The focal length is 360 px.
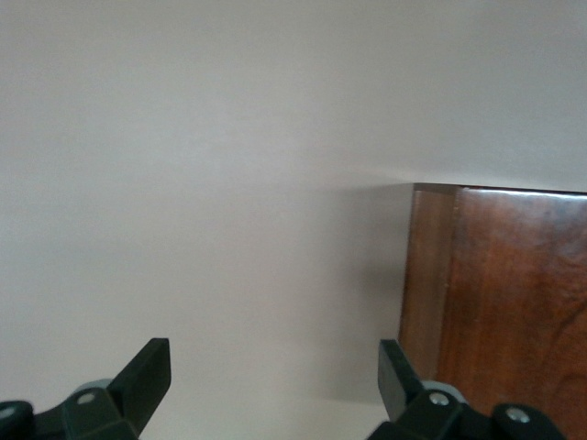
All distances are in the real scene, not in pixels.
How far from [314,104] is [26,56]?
52.8 cm

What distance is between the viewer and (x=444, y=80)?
0.57 metres

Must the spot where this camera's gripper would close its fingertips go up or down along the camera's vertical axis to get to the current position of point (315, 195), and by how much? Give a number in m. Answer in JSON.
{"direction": "up", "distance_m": 0.111}

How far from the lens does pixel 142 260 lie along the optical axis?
0.66 meters

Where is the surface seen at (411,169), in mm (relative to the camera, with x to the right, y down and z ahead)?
(192, -92, 593)

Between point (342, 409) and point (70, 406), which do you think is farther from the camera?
point (342, 409)

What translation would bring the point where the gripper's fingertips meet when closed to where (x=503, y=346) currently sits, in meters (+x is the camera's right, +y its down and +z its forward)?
(0.246, 0.078, 0.238)

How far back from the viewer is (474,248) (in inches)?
15.47

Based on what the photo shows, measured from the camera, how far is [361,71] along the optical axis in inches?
22.94

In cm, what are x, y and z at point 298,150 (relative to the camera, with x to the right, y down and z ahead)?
(0.4, -12.5, 60.9)

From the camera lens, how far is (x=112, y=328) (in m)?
0.69

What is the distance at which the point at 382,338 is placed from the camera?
634mm

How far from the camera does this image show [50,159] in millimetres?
656

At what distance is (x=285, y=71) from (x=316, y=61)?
0.05m

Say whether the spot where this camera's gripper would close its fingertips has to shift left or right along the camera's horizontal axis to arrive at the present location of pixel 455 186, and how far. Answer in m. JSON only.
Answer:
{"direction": "right", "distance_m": 0.188}

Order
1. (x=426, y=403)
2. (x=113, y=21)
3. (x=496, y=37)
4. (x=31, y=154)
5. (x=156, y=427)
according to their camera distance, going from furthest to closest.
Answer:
(x=156, y=427) > (x=31, y=154) > (x=113, y=21) > (x=496, y=37) > (x=426, y=403)

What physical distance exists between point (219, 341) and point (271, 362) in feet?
0.35

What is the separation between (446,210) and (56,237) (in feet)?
2.25

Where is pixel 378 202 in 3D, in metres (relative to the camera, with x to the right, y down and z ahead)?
(0.140, -0.037, 0.606)

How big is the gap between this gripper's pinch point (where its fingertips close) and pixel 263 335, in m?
0.51

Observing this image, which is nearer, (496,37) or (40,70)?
(496,37)

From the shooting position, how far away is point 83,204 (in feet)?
2.17

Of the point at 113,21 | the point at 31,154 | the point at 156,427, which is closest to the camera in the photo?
the point at 113,21

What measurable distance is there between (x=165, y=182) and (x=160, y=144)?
69mm

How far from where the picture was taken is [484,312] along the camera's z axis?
1.312 ft

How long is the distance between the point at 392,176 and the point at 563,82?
0.30 m
